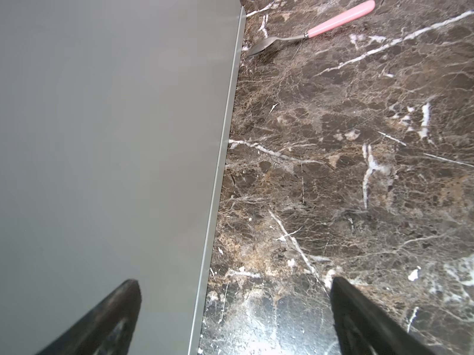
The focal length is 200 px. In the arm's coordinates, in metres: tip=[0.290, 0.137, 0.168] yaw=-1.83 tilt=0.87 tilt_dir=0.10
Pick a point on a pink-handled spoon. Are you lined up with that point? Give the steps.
Pink-handled spoon: at (358, 11)
Spot straight below the gripper: (284, 264)
Offset right in the image ~ 0.126 m
Offset up in the image ~ 0.294 m
Image right, in the arm's axes = (cos(yaw), sin(yaw)) = (cos(-1.83), sin(-1.83)) = (-0.256, -0.967)
Image up, in the arm's axes = (-sin(yaw), cos(yaw)) = (0.967, -0.256)
Move = offset right * image right + offset up * image up = 0.126 * (-0.256, -0.967) + 0.294 * (0.967, -0.256) = (0.252, -0.197) m
Goal = tip + move = (0.290, 0.137) + (0.252, -0.197) = (0.542, -0.060) m
Length of the move = sqrt(0.252**2 + (-0.197)**2) = 0.320 m
Lined up (within 0.02 m)? 0.320 >= 0.02, so no
